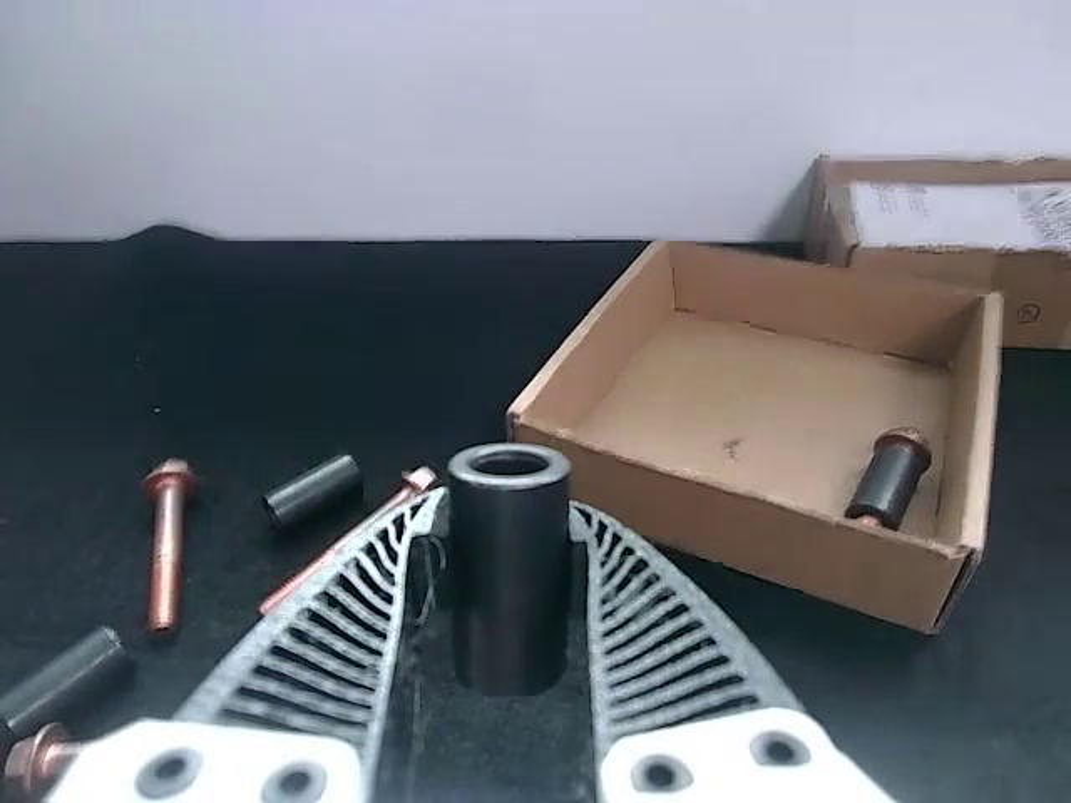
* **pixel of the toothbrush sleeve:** not in frame
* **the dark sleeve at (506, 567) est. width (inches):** 0.8
